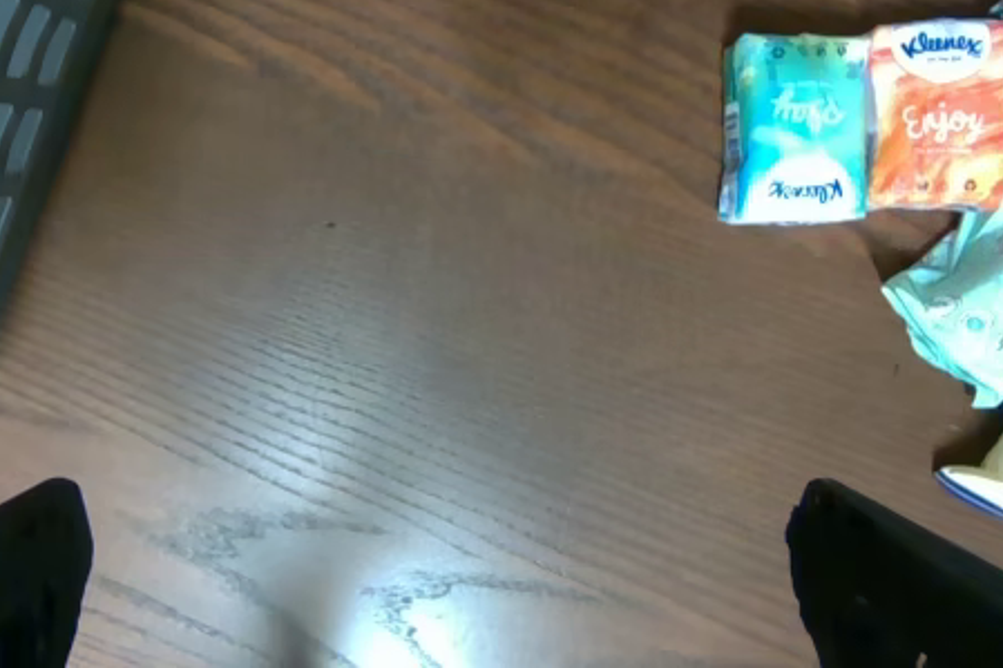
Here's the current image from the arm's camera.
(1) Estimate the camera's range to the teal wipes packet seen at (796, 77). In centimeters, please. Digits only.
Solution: 28.2
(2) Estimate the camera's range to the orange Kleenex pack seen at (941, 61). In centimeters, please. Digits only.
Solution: 28.0
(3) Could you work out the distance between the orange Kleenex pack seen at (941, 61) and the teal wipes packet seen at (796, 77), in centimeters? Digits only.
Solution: 5.7
